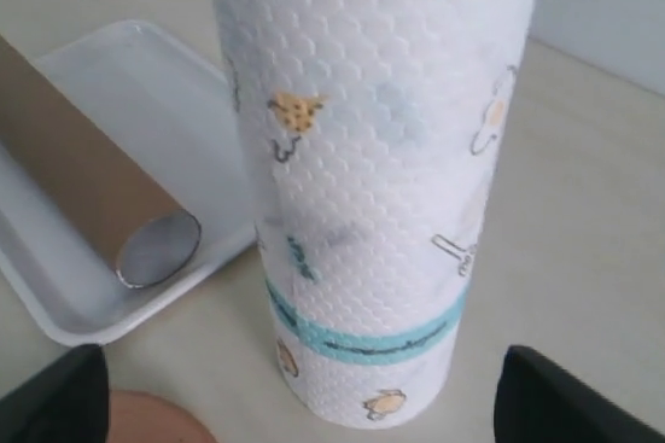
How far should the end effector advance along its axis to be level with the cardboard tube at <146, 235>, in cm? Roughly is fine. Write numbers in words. Nineteen centimetres.
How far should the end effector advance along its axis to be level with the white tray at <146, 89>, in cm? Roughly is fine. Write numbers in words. Thirty-six centimetres.
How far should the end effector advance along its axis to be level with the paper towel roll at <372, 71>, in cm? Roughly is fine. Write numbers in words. Four centimetres.
